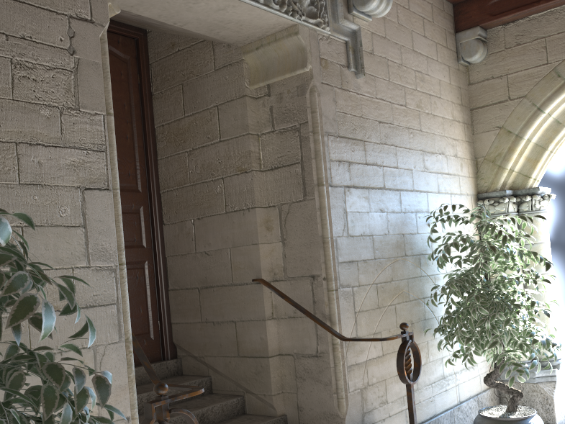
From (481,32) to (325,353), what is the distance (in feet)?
9.25

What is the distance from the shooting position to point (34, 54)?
2.10 metres

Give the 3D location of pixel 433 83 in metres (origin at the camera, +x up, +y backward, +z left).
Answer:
(0.88, -4.50, -1.04)

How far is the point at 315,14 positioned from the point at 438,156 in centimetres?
150

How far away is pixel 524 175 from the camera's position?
4.86m

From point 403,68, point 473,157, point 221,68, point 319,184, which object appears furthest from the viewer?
point 473,157

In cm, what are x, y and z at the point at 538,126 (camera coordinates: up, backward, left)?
(61, -471, -183)

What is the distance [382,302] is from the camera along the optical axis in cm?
363

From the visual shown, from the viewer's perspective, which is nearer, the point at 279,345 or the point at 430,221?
the point at 279,345

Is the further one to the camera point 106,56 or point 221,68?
point 221,68

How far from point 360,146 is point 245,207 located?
74 centimetres

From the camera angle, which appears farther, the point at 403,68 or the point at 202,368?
the point at 403,68

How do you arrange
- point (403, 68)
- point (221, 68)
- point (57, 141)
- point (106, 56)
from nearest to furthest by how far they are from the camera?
point (57, 141), point (106, 56), point (221, 68), point (403, 68)

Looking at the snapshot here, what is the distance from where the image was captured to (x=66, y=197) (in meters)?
2.12

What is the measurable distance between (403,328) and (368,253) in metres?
0.55

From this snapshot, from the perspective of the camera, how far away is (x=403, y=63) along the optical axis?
13.7ft

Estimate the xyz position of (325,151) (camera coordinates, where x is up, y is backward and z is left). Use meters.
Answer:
(0.31, -3.36, -0.22)

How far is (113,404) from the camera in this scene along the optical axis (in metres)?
2.15

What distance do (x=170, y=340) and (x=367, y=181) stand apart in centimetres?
153

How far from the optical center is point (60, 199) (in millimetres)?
2101

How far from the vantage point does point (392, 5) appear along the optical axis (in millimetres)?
4156

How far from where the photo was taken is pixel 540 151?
4.79 meters

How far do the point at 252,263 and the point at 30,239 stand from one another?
5.34 ft
